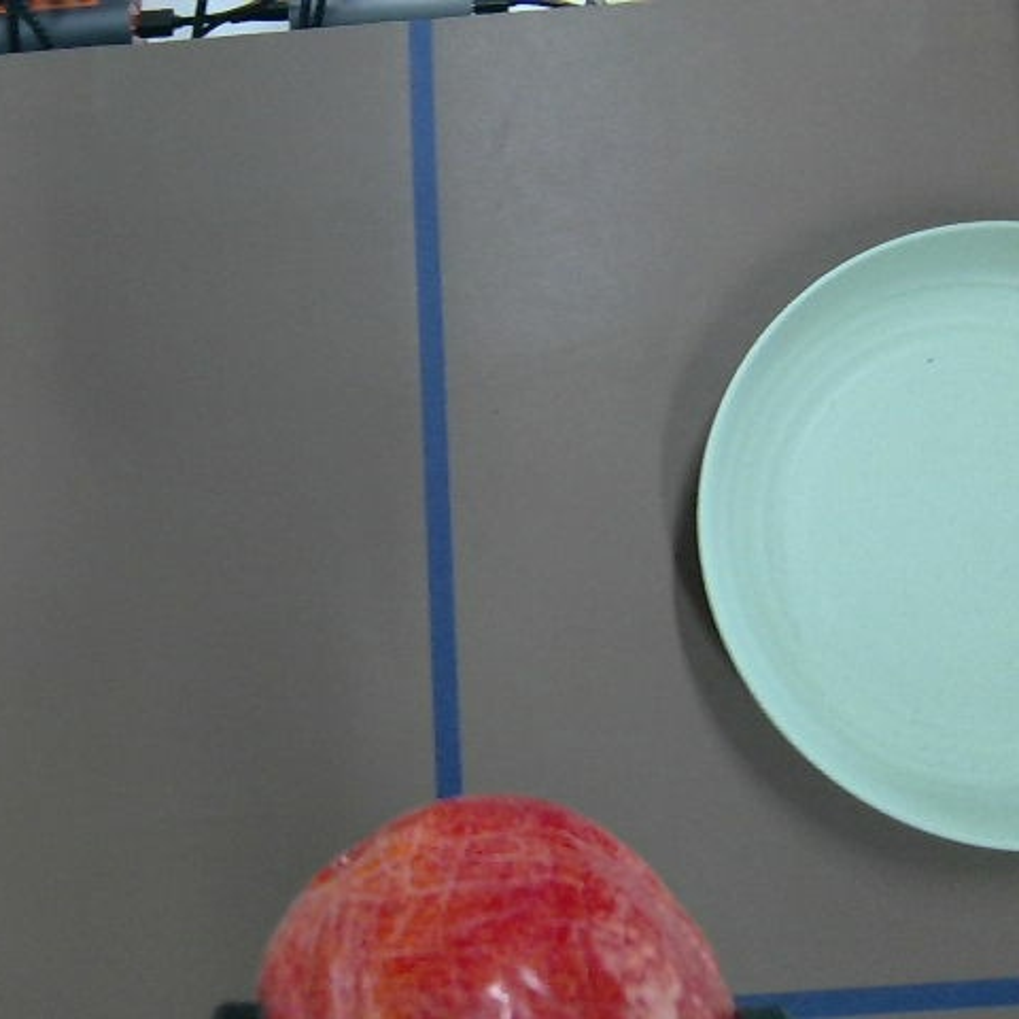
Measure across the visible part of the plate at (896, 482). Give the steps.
True size ≈ 21.6 cm
Opposite edges: (895, 240), (895, 816)
Apparent size = 816 - 240 = 576 px
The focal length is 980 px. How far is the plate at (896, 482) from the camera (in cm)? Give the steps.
Distance = focal length · true size / apparent size = 980 · 21.6 / 576 = 36.8 cm
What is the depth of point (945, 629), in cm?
37.6
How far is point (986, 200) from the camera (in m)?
0.402
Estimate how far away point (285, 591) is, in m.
0.389
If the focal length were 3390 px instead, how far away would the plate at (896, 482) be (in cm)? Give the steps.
Distance = focal length · true size / apparent size = 3390 · 21.6 / 576 = 127.1 cm
